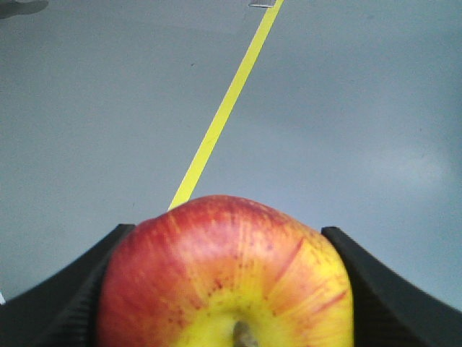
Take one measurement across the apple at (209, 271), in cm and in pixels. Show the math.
Physical size ≈ 6.3 cm
Edge pixels: (107, 271), (345, 271)
Size in the image = 345 - 107 = 238 px
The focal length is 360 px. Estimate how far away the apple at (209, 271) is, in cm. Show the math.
Depth = focal length * physical size / size in the image = 360 * 6.3 / 238 = 9.5 cm
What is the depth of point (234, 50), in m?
1.57
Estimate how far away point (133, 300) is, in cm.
8.6
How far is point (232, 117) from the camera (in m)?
1.40
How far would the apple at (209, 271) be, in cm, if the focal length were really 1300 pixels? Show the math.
Depth = focal length * physical size / size in the image = 1300 * 6.3 / 238 = 34.4 cm
